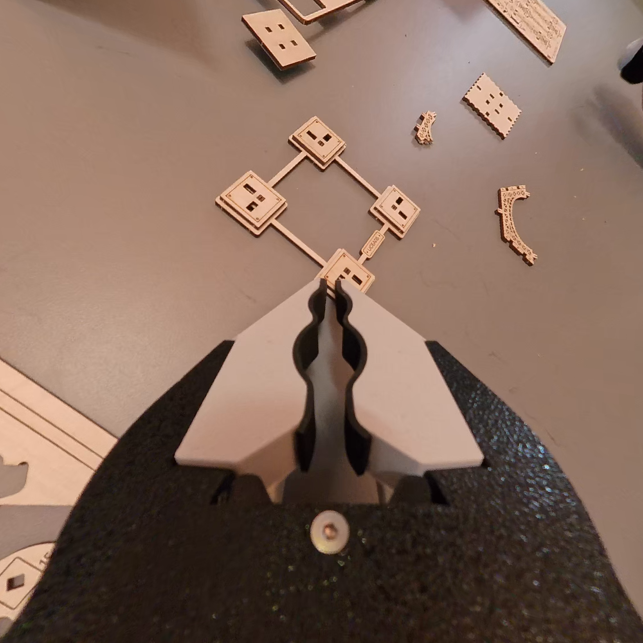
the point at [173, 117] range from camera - 15.4 cm
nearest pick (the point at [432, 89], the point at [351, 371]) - The point at [351, 371]
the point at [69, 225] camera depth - 12.7 cm
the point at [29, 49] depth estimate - 13.9 cm
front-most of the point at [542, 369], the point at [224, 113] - The point at [224, 113]
